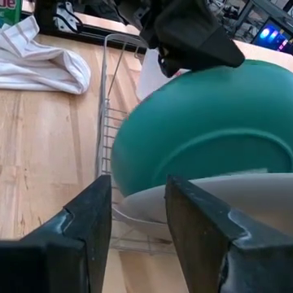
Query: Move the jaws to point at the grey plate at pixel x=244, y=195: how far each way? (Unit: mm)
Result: 80 millimeters right and 39 millimeters down.
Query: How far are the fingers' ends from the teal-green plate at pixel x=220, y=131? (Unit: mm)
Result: The gap is 162 millimeters.
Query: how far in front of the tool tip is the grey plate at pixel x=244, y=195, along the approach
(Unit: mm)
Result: That'd be 63 millimeters.
